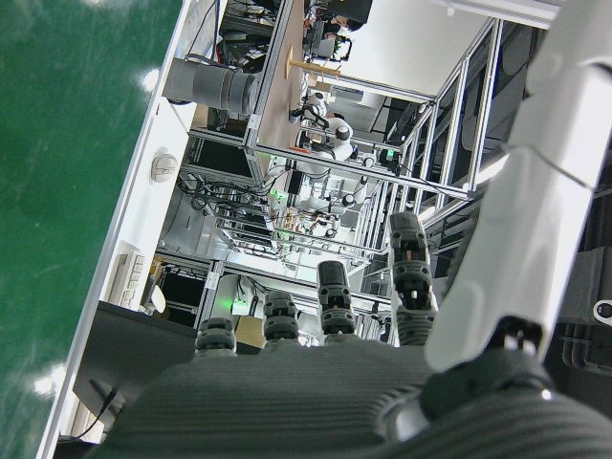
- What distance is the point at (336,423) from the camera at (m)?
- 0.072 metres
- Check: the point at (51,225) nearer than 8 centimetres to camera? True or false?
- false
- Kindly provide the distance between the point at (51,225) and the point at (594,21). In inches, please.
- 7.7 inches
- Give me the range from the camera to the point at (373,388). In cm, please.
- 8.0 centimetres
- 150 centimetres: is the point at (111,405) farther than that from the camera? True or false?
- false
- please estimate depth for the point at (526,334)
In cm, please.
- 6.3 centimetres
